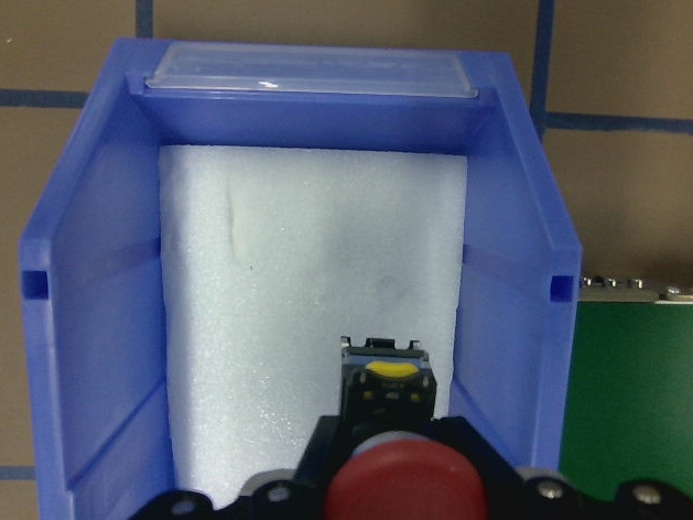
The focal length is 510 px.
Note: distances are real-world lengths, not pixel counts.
The segment joining the spot at pixel column 484, row 36 and the spot at pixel column 201, row 296 has a length of 230mm.
The scene depth at the spot at pixel column 176, row 172 is 283mm.
In the real scene, the spot at pixel column 284, row 350 and the spot at pixel column 119, row 367 are separated by 90mm, point to point.
The estimated depth of the spot at pixel column 484, row 36 from the camera is 312mm.
In this photo, of the spot at pixel column 119, row 367 and the spot at pixel column 284, row 350, the more distant one is the spot at pixel column 284, row 350.
The spot at pixel column 176, row 172 and the spot at pixel column 469, row 133 sit about 161mm from each other.
